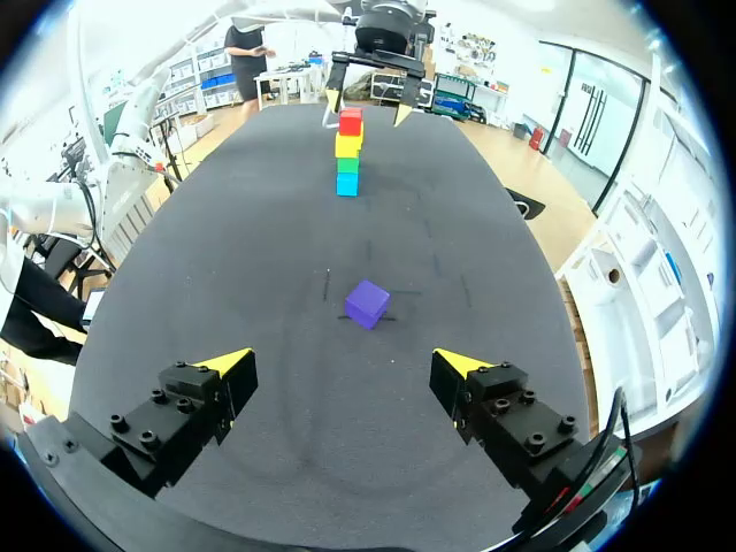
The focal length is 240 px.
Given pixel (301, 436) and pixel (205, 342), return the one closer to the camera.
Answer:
Pixel (301, 436)
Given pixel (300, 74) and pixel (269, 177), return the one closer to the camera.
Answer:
Pixel (269, 177)
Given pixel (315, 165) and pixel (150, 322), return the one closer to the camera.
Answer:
Pixel (150, 322)
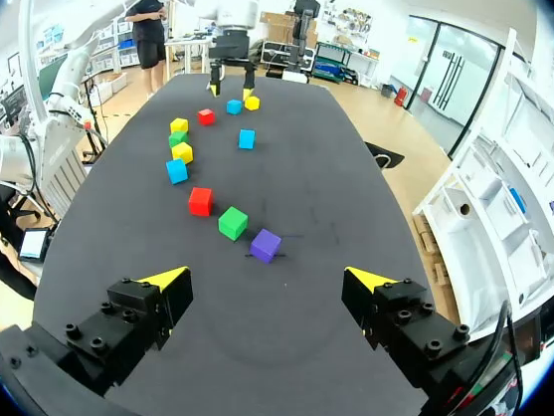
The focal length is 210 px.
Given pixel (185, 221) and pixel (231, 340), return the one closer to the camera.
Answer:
Pixel (231, 340)
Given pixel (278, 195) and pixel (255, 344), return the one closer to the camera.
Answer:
Pixel (255, 344)
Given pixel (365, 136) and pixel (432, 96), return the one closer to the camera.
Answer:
Pixel (365, 136)
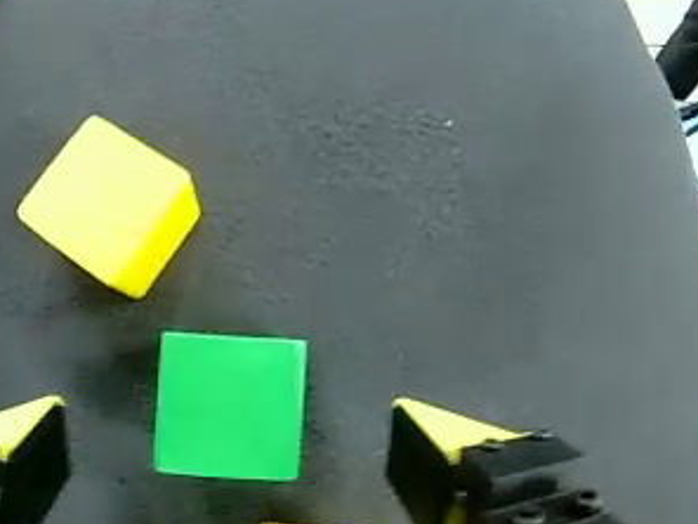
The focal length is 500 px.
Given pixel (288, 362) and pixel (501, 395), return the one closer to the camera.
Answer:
Pixel (288, 362)
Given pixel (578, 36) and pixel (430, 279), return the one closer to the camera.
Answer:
Pixel (430, 279)
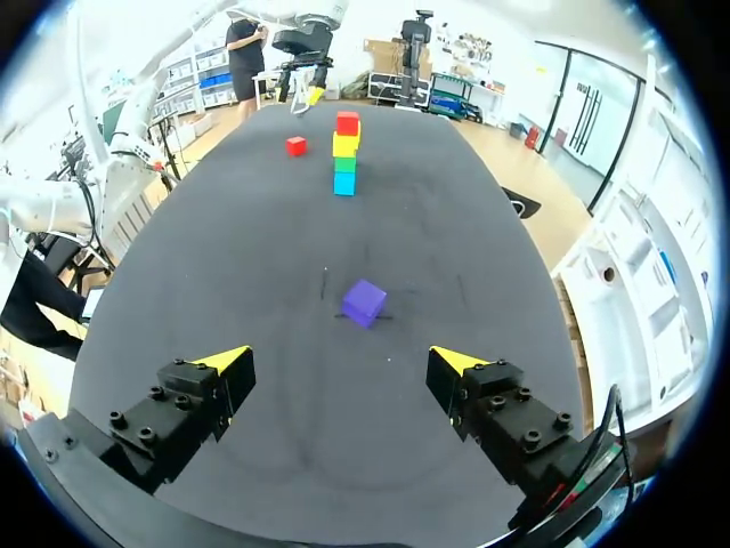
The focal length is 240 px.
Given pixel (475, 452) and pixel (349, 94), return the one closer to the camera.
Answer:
Pixel (475, 452)
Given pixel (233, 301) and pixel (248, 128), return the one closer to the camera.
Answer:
Pixel (233, 301)
